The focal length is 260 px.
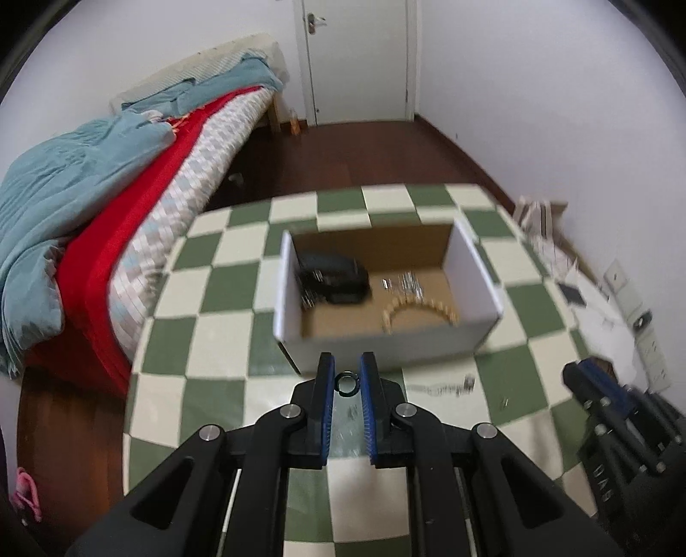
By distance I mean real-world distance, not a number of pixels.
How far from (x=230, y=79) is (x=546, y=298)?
77.99 inches

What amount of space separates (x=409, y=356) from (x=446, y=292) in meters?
0.100

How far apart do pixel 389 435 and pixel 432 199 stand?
0.399 metres

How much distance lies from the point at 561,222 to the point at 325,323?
0.900 meters

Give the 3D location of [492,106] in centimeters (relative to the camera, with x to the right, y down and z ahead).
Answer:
(72.4, -90.5, 90.7)

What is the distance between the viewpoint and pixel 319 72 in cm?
150.7

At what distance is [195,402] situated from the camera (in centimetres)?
21.4

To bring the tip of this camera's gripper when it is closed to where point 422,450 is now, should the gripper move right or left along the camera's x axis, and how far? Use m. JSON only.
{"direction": "right", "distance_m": 0.019}

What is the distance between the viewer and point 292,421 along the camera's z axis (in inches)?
2.61

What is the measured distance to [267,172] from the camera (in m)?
1.379

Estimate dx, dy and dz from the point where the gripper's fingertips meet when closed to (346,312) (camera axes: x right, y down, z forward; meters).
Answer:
(0.002, -0.012, 0.140)

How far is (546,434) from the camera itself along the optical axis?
0.560ft

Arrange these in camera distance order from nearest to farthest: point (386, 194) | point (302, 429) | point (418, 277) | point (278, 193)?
1. point (302, 429)
2. point (418, 277)
3. point (386, 194)
4. point (278, 193)

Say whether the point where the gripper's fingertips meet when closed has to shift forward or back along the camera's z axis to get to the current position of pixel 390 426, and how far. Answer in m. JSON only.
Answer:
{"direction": "back", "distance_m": 0.062}

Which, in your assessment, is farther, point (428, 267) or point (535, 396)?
point (428, 267)

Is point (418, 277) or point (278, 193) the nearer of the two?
point (418, 277)

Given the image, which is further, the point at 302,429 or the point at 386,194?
the point at 386,194

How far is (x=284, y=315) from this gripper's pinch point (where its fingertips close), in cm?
8.4

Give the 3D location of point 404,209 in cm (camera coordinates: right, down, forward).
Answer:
(8.9, -12.2, 37.6)

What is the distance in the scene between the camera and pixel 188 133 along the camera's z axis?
657mm

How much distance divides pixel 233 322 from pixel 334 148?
158.5cm

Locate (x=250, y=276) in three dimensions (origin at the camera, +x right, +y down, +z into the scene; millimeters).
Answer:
(-117, -17, 311)

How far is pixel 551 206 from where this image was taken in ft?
1.977

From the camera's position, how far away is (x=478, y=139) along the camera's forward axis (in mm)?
1136

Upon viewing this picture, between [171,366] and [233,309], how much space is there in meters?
0.101

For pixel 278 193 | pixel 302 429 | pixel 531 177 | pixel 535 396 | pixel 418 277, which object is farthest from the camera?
pixel 278 193

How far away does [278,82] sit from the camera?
133.1 cm
